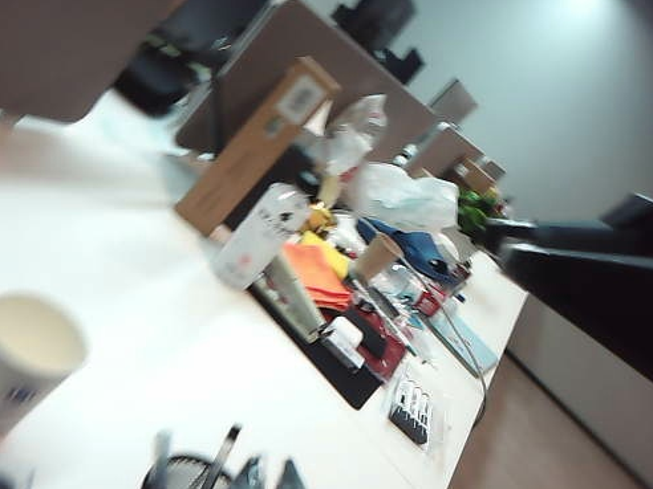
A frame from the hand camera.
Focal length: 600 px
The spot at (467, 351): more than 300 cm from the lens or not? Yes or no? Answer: no
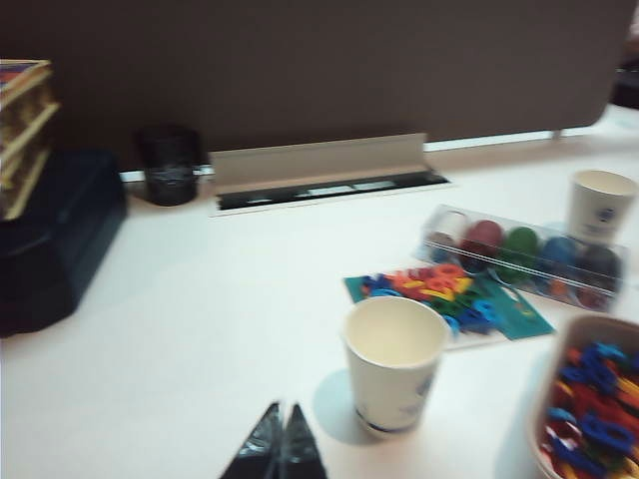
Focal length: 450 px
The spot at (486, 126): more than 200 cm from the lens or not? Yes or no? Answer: no
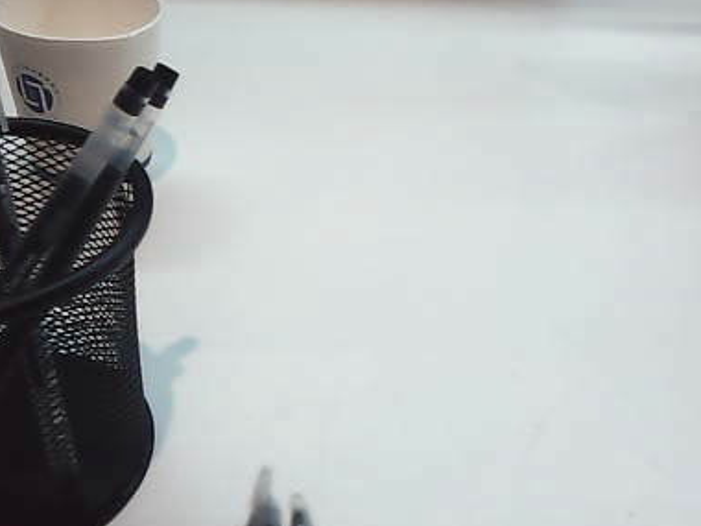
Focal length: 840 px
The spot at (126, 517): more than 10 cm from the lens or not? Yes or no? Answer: yes
